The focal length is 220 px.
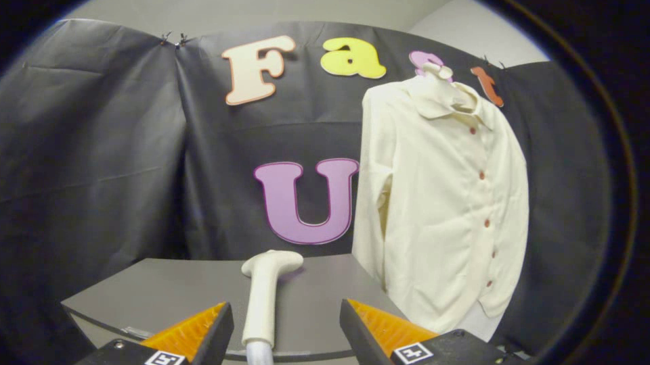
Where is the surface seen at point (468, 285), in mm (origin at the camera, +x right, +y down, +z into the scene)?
(288, 205, 315)

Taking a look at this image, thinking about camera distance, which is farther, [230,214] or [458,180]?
[230,214]

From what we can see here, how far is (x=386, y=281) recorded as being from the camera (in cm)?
31.6

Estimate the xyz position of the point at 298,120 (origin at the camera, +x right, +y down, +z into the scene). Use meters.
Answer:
(-0.074, -0.217, 0.646)

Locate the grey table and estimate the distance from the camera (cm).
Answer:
(174, 292), 25.8 cm

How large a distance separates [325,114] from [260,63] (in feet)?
0.980

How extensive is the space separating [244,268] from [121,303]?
24.7cm

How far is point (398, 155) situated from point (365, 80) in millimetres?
475

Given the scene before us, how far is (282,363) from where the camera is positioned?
0.138 meters

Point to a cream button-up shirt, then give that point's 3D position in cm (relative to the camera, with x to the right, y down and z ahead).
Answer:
[444, 211], at (20.1, 4.6, 33.0)

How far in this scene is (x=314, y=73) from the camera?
2.108 ft

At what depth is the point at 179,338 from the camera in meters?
0.066

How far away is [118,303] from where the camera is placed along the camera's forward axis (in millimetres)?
175

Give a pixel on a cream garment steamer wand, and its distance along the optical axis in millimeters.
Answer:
(263, 293), 223 millimeters

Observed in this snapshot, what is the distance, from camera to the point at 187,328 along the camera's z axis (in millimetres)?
77

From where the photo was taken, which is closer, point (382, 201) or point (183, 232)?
point (382, 201)

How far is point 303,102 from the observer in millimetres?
643

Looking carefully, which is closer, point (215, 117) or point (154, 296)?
point (154, 296)

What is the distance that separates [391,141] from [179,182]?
0.566m

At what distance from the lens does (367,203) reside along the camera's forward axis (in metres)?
0.361
